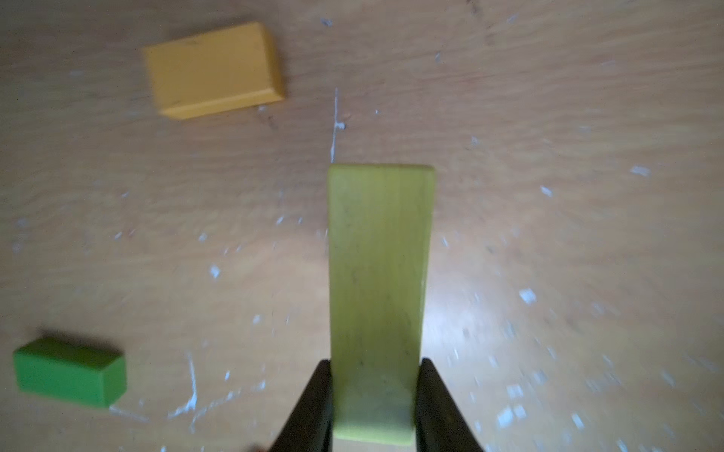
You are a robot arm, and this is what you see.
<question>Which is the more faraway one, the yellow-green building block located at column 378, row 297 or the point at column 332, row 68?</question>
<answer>The point at column 332, row 68</answer>
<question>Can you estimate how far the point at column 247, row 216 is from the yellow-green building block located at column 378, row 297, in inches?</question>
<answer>About 4.0 in</answer>
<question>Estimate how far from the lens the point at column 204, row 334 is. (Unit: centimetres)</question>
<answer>About 16.3 cm</answer>
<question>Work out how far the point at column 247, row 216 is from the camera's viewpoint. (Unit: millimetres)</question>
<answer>About 144 mm</answer>
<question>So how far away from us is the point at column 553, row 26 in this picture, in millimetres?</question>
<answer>About 116 mm</answer>
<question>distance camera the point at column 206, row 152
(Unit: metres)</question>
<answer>About 0.137 m</answer>
